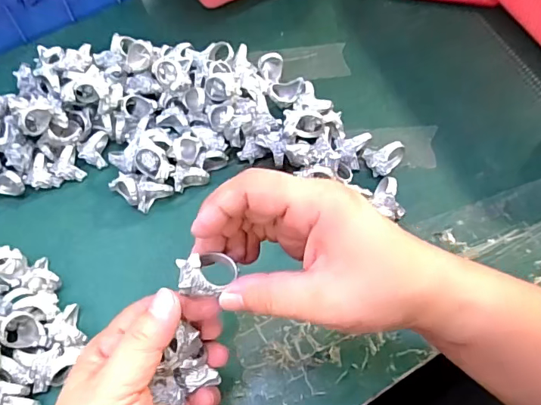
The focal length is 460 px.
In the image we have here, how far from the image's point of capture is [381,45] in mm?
466

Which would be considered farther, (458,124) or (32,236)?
(458,124)

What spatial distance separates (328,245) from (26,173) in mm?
299

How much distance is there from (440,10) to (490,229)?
0.244m

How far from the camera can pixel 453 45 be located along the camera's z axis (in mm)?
465

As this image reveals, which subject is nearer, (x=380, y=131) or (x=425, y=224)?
(x=425, y=224)

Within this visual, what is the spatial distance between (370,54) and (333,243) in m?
0.305

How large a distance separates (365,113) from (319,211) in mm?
238

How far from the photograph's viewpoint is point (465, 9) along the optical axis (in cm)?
48.3

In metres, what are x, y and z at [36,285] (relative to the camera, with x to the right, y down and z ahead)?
(-0.177, 0.063, 0.338)

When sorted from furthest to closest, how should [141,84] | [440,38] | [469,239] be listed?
[440,38]
[141,84]
[469,239]

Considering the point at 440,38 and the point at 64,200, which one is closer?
the point at 64,200

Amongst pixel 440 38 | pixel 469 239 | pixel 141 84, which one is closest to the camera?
pixel 469 239

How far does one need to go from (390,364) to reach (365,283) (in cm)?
13.9

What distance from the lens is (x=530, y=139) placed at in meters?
0.409

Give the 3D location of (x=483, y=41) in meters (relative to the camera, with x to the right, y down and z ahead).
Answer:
(0.205, -0.156, 0.465)

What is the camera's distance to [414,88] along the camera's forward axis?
17.42 inches

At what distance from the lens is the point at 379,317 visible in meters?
0.212

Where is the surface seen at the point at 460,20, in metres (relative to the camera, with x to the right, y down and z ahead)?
(0.188, -0.181, 0.477)

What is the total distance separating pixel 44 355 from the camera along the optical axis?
1.012 ft

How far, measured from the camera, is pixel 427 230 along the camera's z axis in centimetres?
36.9

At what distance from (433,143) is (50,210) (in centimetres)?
33.3

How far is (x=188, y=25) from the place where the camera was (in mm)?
491
